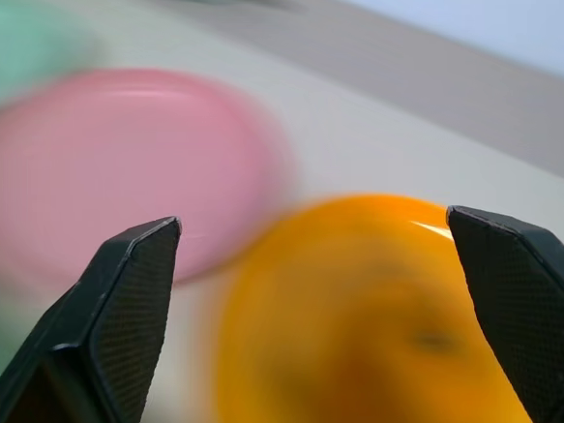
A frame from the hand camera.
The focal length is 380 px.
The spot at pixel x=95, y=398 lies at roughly 6.1 cm from the camera.
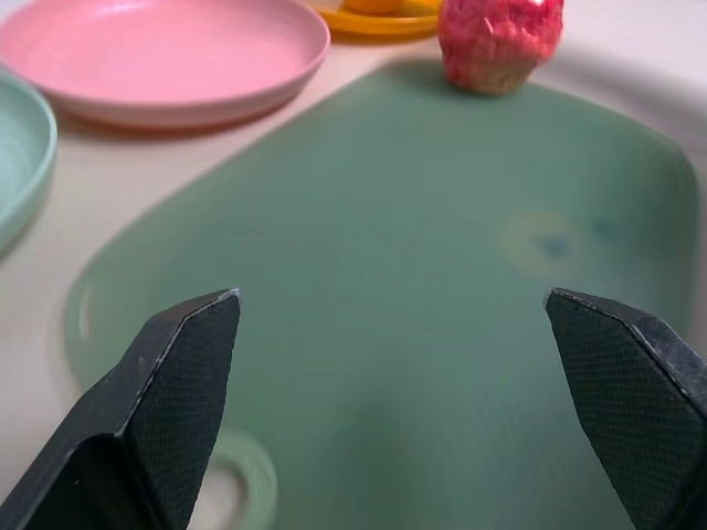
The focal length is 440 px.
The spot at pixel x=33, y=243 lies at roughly 17.4 cm from the camera.
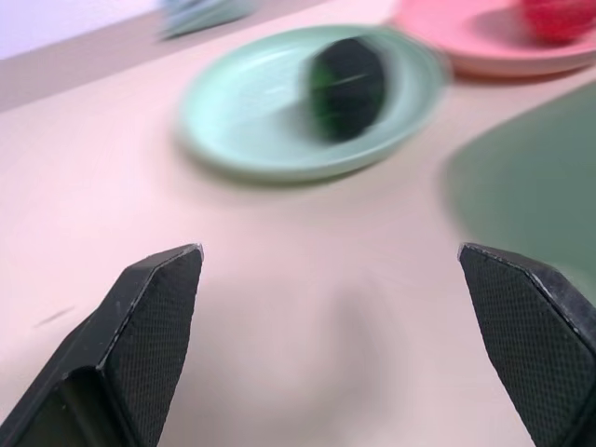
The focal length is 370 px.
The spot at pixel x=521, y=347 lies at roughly 7.4 cm from the camera.
